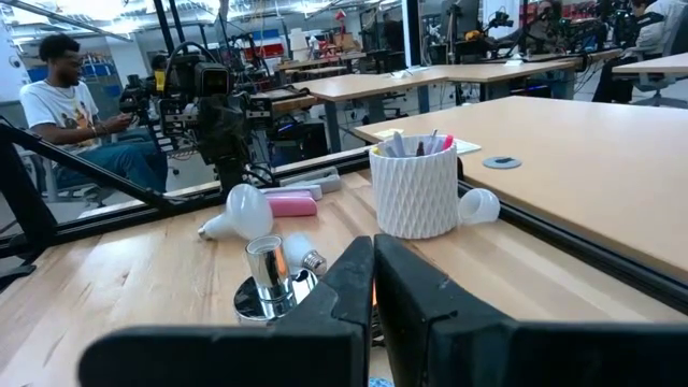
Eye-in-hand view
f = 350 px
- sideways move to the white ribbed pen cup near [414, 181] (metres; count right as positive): +0.08
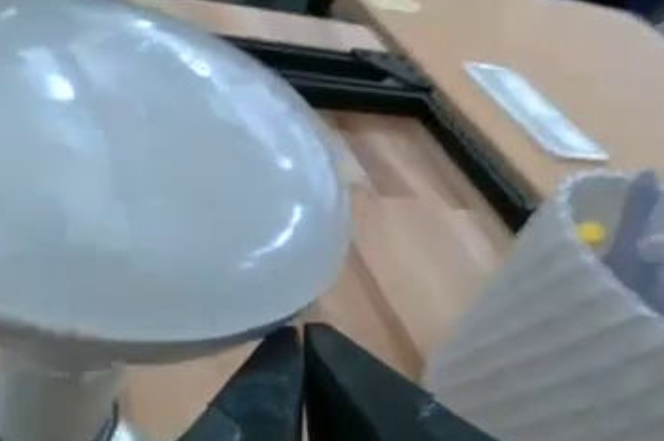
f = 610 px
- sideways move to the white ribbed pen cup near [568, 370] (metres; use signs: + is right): +0.10
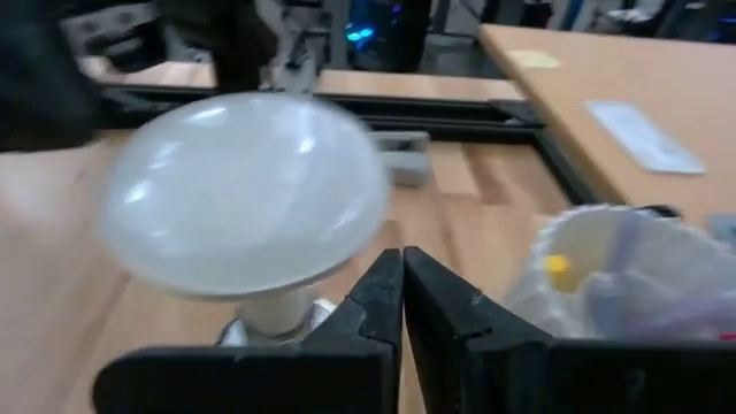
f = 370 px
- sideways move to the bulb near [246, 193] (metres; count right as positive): -0.05
